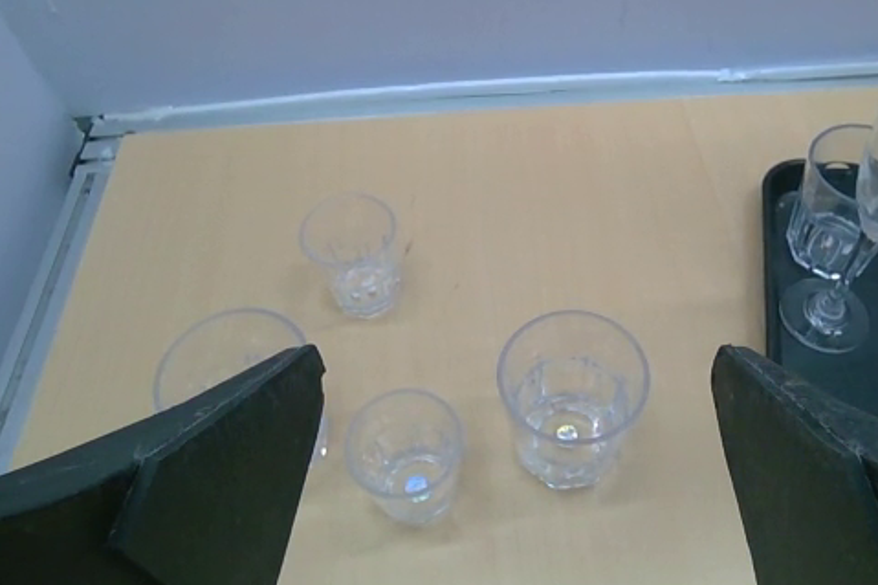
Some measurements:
Q: how far in front of the tool tip is the ribbed tumbler, along the approach
(1) 35.9 cm (2) 23.8 cm (3) 15.8 cm
A: (3) 15.8 cm
Q: Relative to my fingertips, how far to the side is the ribbed tumbler?
(1) 2.3 cm to the left (2) 2.3 cm to the right
A: (2) 2.3 cm to the right
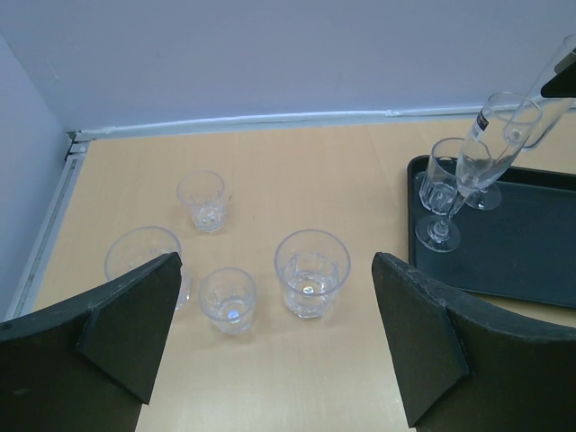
Q: how far in front of the tool tip is the labelled flute, along the approach
(1) 36.8 cm (2) 66.3 cm (3) 11.3 cm (4) 20.4 cm
A: (4) 20.4 cm
Q: Relative to my fingertips, how far to the side is the labelled flute?
(1) 21.0 cm to the right (2) 21.0 cm to the left
A: (1) 21.0 cm to the right
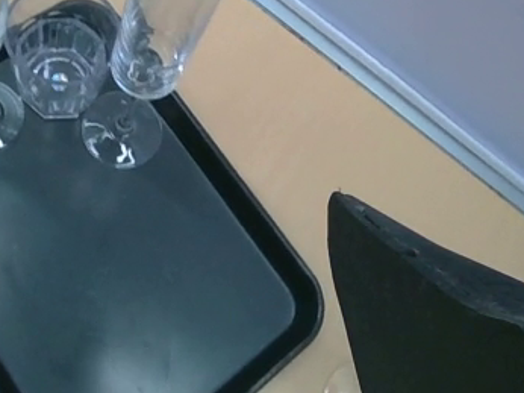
Q: how far in front of the tool tip is the tray located at 143,328, along the approach
(1) 9.6 cm (2) 37.9 cm (3) 19.0 cm
A: (1) 9.6 cm
Q: Relative to my fingertips, how far to the side is the tray located at 143,328 (cm)?
A: 1.7 cm to the left
